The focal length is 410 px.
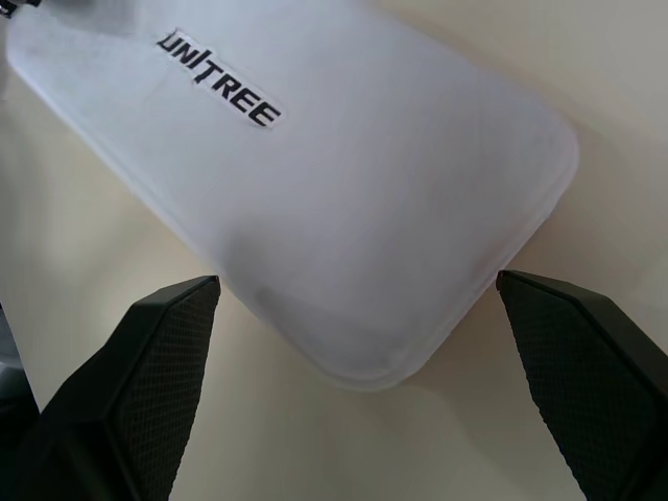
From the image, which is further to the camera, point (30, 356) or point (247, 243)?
point (30, 356)

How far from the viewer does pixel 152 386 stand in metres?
0.065

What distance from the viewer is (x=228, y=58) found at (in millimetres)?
135

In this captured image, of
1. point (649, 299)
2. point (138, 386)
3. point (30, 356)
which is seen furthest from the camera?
point (30, 356)

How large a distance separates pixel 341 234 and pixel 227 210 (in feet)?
0.116

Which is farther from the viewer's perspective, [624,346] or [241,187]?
[241,187]

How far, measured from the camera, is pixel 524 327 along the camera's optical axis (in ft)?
0.288

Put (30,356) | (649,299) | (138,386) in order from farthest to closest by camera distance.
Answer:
(30,356) > (649,299) > (138,386)

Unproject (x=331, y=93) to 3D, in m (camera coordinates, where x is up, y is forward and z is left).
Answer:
(0.046, 0.121, -0.001)

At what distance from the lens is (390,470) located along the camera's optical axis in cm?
9.5

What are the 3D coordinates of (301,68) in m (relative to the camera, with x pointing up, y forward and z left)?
(0.057, 0.129, 0.009)

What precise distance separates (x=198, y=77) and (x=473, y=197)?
0.094m

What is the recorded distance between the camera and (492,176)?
0.106 metres

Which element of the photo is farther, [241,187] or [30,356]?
[30,356]

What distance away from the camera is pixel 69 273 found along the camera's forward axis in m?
0.175

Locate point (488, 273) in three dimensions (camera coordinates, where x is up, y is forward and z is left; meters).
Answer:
(-0.006, 0.097, -0.038)

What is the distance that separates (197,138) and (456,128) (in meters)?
0.080

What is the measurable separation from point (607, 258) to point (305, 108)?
0.090 metres

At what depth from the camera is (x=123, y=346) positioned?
0.064 meters

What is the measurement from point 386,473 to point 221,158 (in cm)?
9.7

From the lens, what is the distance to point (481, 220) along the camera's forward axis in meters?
0.101

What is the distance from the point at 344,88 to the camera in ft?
0.397

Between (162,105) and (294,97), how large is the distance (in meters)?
0.048
